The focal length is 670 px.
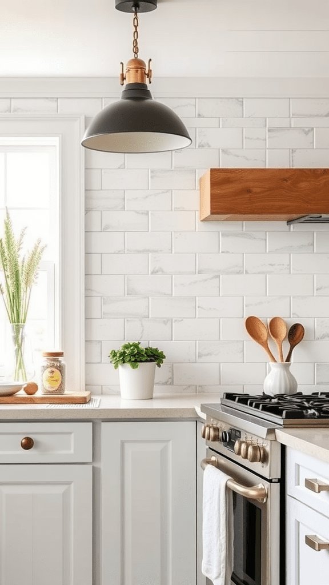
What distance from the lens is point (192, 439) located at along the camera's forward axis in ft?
9.11

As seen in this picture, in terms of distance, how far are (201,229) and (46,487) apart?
1417 mm

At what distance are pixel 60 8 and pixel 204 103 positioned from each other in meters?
1.03

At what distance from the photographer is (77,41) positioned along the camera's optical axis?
2.85 metres

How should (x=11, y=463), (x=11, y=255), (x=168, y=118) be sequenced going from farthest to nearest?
(x=11, y=255) > (x=11, y=463) > (x=168, y=118)

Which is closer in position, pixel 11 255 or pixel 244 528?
pixel 244 528

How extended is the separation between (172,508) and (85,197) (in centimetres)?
152

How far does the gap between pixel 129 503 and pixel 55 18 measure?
1944mm

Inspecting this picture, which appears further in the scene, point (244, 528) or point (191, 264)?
point (191, 264)

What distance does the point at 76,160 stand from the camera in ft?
10.9

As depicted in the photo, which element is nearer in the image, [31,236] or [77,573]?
[77,573]

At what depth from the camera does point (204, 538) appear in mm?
2393

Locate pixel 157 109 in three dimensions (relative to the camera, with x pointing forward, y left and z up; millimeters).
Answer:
(2104, 21, 571)

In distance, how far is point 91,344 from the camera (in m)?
3.30

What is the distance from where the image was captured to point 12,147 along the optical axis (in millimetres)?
3439

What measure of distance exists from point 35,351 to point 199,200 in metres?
1.11

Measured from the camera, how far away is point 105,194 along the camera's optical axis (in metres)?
3.32

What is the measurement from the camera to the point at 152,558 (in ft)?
9.02

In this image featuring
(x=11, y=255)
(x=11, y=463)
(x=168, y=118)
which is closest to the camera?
(x=168, y=118)

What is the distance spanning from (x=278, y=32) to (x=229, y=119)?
65 centimetres

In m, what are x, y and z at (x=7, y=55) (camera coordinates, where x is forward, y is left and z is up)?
(3.01, 0.70, 1.06)

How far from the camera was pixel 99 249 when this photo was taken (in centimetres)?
331

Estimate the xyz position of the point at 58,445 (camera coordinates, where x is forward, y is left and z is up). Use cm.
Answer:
(274, 43, -62)
